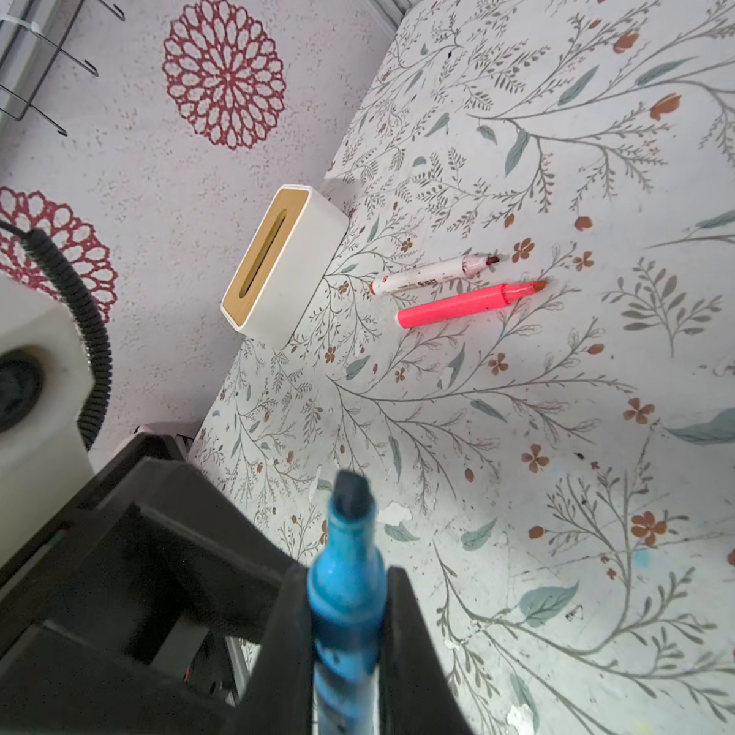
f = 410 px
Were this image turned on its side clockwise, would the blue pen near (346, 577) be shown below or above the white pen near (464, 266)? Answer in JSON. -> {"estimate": "above"}
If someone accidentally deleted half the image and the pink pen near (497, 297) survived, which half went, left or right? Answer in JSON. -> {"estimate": "left"}
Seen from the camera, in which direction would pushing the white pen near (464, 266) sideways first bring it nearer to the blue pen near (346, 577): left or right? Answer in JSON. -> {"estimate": "left"}
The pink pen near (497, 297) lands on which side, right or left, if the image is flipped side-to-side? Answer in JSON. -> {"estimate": "left"}
